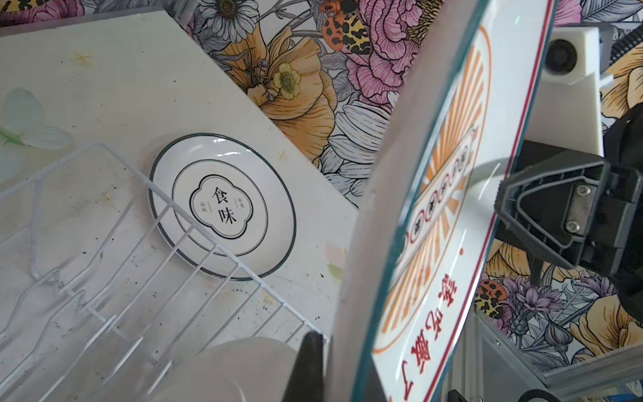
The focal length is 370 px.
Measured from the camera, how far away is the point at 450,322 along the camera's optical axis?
20.6cm

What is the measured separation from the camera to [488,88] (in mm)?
151

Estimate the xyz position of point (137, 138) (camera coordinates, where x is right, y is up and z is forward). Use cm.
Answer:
(-22.9, 7.6, 46.5)

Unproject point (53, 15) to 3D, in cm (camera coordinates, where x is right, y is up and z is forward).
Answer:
(-36.6, 23.8, 49.0)

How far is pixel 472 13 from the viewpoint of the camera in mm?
67

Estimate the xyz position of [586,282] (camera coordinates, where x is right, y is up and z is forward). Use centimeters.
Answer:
(47.6, -13.3, 67.5)

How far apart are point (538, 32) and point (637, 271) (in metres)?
0.218

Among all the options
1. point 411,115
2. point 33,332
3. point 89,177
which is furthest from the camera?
point 89,177

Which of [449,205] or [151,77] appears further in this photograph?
[151,77]

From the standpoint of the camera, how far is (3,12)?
43.1 centimetres

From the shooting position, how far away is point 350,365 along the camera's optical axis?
73 mm

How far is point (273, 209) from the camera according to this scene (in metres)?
0.537

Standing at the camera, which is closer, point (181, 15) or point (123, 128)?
point (123, 128)

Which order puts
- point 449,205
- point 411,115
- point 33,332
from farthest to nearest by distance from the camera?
1. point 33,332
2. point 449,205
3. point 411,115

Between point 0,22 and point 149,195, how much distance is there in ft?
0.913

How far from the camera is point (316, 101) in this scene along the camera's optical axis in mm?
682

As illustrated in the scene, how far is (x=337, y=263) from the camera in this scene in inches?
22.69

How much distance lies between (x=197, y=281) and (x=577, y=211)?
363mm

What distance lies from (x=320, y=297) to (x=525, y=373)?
1.746ft

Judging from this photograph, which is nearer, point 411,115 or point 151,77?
point 411,115

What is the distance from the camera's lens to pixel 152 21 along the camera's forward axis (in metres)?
0.587

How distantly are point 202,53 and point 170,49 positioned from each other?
0.190 ft

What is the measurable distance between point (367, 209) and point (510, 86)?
0.130 m
